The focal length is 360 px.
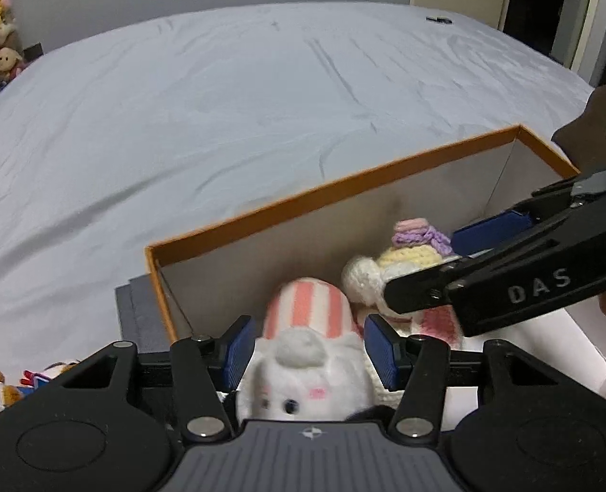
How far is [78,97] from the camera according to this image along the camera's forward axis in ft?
1.788

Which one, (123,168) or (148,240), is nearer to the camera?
(148,240)

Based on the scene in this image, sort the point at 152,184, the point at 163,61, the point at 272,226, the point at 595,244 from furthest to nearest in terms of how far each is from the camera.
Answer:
the point at 163,61
the point at 152,184
the point at 272,226
the point at 595,244

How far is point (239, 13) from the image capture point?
0.919m

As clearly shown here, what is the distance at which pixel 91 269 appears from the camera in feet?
0.964

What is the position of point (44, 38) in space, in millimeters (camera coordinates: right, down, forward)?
(-1480, -1157, 1341)

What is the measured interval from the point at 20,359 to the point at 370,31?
37.60 inches

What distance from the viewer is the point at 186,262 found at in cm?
18.3

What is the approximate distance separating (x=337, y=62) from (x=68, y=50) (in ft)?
2.934

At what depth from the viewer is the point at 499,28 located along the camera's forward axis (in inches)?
71.32

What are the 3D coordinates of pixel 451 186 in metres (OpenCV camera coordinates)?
(0.119, -0.047, 0.264)

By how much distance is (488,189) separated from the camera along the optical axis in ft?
0.967

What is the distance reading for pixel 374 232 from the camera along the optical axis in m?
0.251

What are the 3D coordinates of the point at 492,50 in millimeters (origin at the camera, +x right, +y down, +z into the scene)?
(531, -546, 778)

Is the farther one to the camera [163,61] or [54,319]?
[163,61]

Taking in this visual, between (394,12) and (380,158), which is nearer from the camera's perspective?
(380,158)

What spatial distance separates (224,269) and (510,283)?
150mm

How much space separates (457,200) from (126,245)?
30.7 centimetres

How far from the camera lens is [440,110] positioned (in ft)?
1.646

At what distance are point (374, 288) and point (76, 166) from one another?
1.371ft

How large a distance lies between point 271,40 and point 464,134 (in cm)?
49.9

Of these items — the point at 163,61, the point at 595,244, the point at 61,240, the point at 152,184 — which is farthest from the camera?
the point at 163,61

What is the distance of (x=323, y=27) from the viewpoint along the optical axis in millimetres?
795
